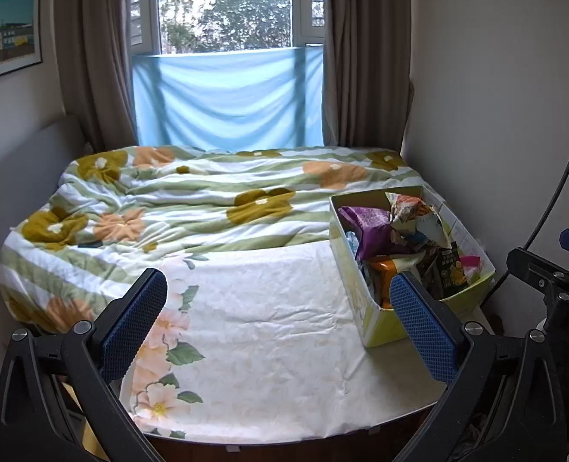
(1) Estimate depth: the spot at pixel (x=280, y=106). Use centimeters.
Solution: Roughly 157.6 cm.
(2) I'd like the distance from the camera to the spot at pixel (x=293, y=424). Use centimeters.
Solution: It's roughly 32.5 cm from the lens.
(3) Could you check which is nearer to the camera, the spot at pixel (x=312, y=405) or the spot at pixel (x=246, y=76)?
Solution: The closer one is the spot at pixel (x=312, y=405).
(4) dist the spot at pixel (x=175, y=402) to the spot at pixel (x=246, y=76)? Use centimeters.
Solution: My estimate is 163.9 cm.
(5) How far from the camera would you say the spot at pixel (x=110, y=278) is? Use centimeters.
Solution: Roughly 76.9 cm.
